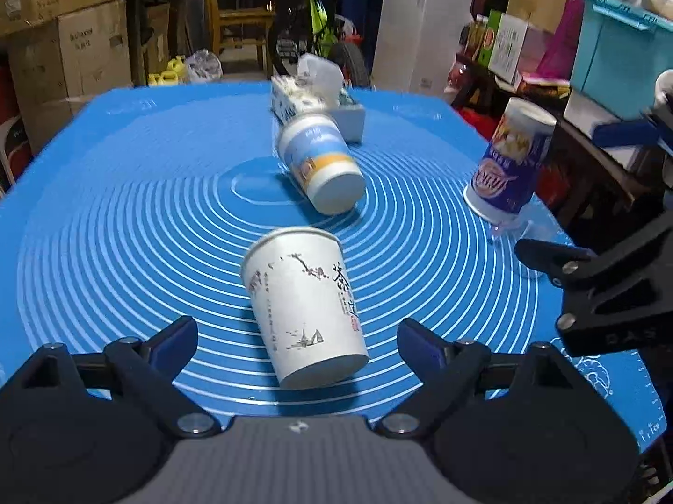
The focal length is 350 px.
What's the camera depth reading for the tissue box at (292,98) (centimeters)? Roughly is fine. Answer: 41 centimetres
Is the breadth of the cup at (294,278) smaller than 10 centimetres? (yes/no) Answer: yes
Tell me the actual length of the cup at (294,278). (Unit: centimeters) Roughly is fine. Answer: 9 centimetres
